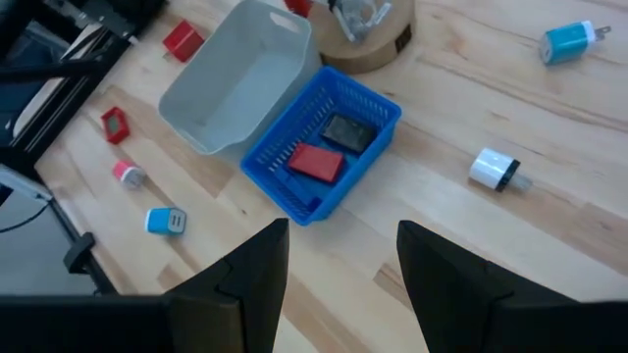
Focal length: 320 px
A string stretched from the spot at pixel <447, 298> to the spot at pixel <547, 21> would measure 0.410 metres.
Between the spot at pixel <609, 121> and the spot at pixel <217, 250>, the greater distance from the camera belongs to the spot at pixel <217, 250>.
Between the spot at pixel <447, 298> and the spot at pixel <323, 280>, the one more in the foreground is the spot at pixel <447, 298>.
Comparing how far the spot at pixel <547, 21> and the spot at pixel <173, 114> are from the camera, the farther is the spot at pixel <173, 114>.
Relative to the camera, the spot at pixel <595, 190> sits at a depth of 0.284 metres.
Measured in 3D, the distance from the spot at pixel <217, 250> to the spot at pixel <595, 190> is 0.402 metres.
